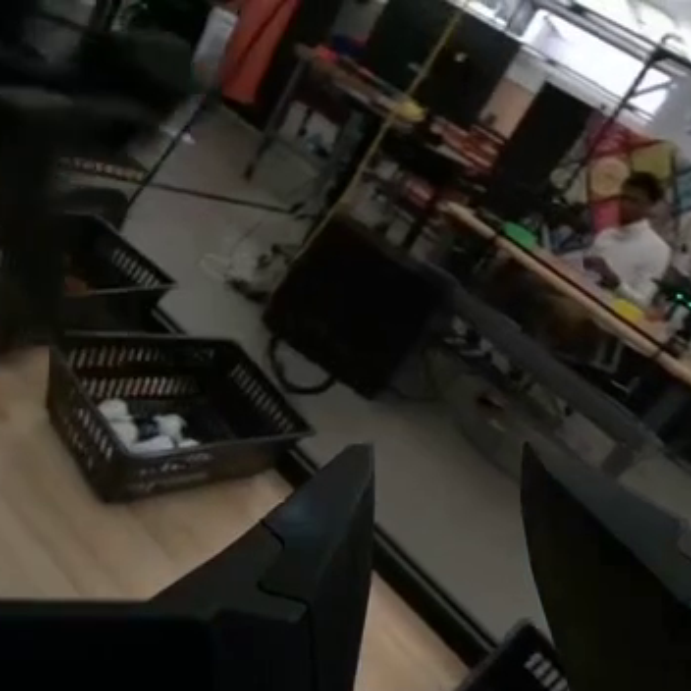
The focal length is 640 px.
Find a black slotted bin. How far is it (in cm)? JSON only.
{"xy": [193, 379], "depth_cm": 49.7}
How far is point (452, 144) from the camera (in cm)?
285.6
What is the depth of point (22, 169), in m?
0.21
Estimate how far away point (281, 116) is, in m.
4.32
